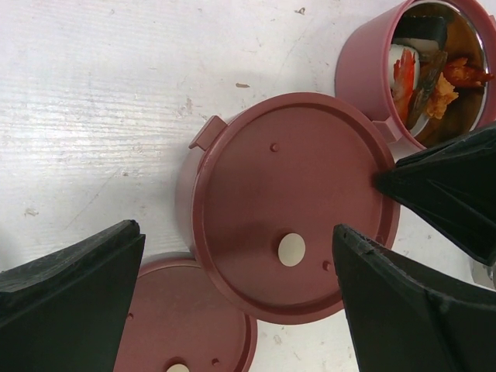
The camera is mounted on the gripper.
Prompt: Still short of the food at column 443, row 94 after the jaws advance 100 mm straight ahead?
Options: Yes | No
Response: Yes

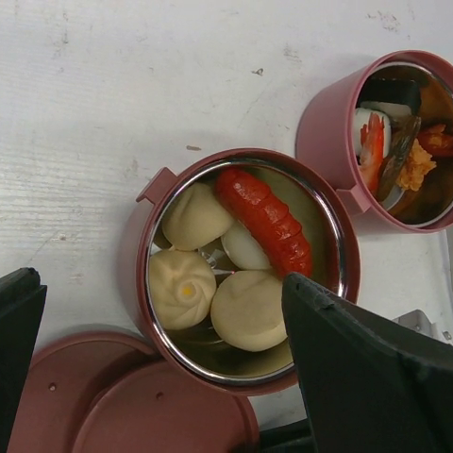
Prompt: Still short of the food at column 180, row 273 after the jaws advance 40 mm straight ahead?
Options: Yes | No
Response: Yes

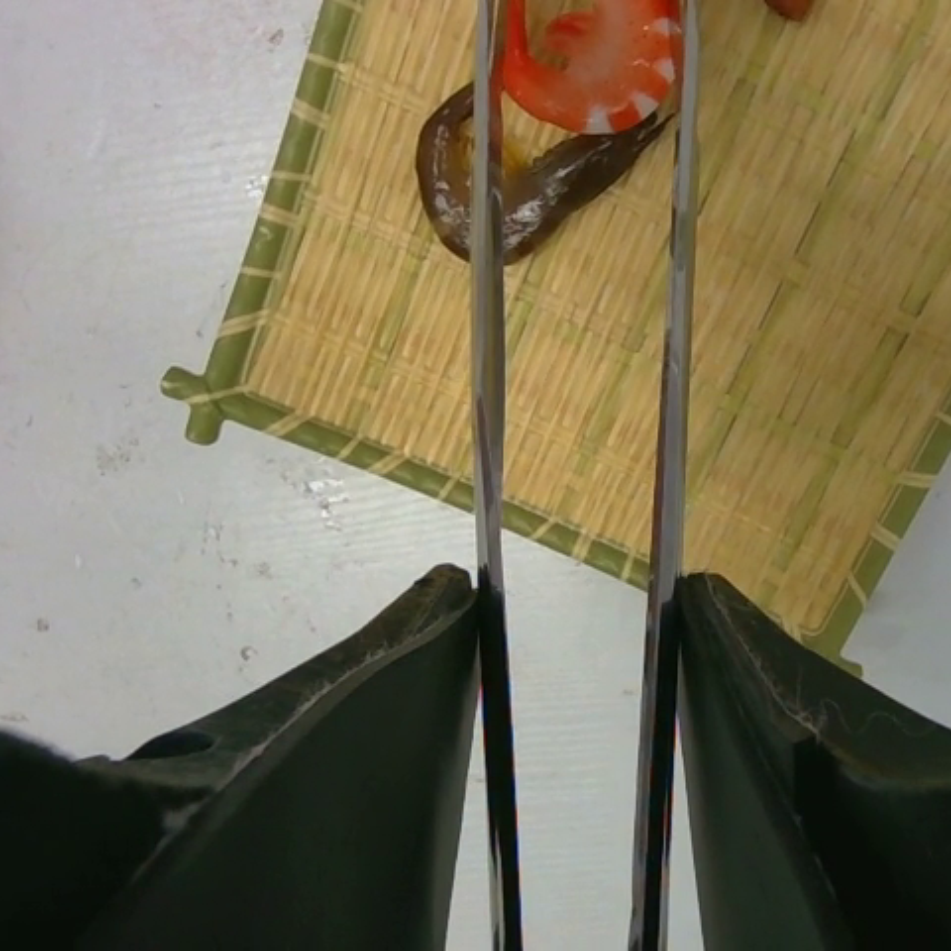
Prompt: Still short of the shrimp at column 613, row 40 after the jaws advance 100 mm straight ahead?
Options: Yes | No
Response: Yes

